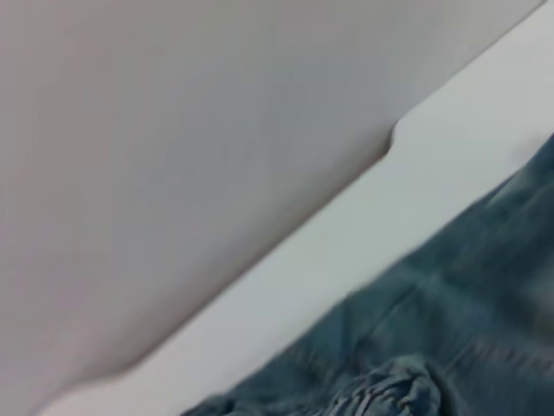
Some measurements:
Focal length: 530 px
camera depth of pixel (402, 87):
53.9 cm.
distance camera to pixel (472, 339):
37.5 cm.
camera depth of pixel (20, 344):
35.2 cm.
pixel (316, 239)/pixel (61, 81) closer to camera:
Pixel (61, 81).
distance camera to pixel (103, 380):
37.9 cm.
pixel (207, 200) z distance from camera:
40.9 cm.
